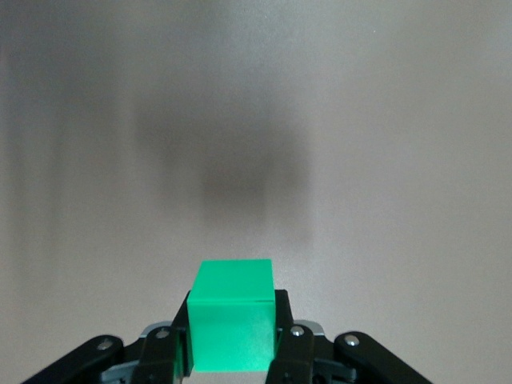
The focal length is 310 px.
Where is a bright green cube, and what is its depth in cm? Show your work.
Pixel: (232, 298)
Opposite edges: (189, 317), (275, 314)
Span in pixels = √((275 - 189)² + (317 - 314)²) = 86 px
True span ≈ 3.4 cm
Distance from the camera = focal length × true span / span in pixels = 310 × 3.4 / 86 = 12.3 cm
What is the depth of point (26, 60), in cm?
25.5
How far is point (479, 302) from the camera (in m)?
0.26
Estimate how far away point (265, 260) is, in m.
0.16
